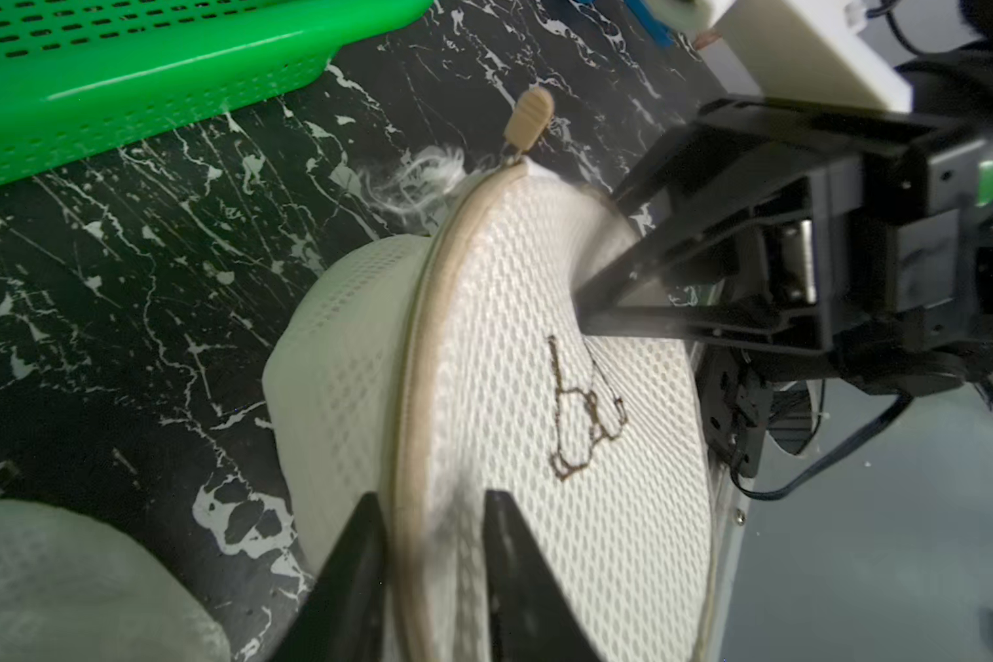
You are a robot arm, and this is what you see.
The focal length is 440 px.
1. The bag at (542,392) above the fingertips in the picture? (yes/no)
Yes.
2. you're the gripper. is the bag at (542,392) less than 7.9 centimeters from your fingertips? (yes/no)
Yes.
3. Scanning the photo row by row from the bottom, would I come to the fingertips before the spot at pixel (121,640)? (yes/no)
No.
